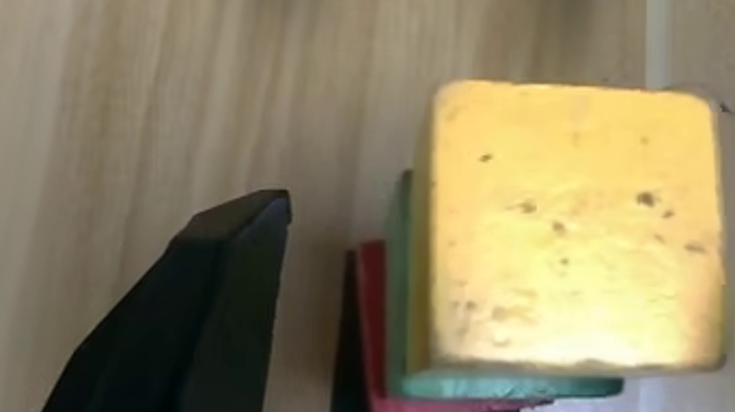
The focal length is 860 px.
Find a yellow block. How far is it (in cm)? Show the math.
Pixel: (565, 214)
Endpoints: (414, 226), (722, 235)
Span in pixels = √((722 - 414)² + (235 - 226)²) = 308 px
Real span ≈ 3.8 cm
Distance = focal length · real span / span in pixels = 860 · 3.8 / 308 = 10.6 cm
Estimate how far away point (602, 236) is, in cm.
10.4
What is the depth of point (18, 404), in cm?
20.9
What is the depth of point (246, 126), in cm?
23.5
